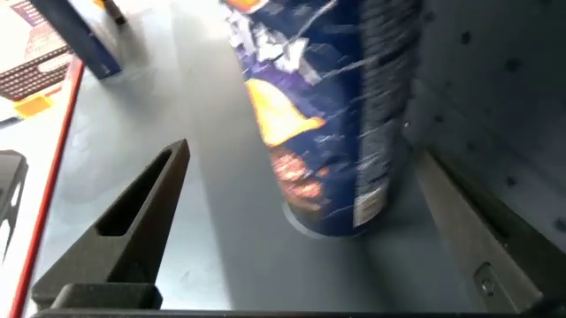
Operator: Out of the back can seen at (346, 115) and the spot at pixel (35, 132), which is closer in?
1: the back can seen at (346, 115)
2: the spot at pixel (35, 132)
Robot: 1: the back can seen at (346, 115)
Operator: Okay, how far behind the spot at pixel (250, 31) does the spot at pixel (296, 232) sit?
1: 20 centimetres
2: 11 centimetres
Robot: 2: 11 centimetres
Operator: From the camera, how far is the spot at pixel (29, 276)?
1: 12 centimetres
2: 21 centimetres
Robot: 2: 21 centimetres
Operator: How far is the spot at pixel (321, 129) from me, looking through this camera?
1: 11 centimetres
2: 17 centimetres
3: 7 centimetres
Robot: 1: 11 centimetres
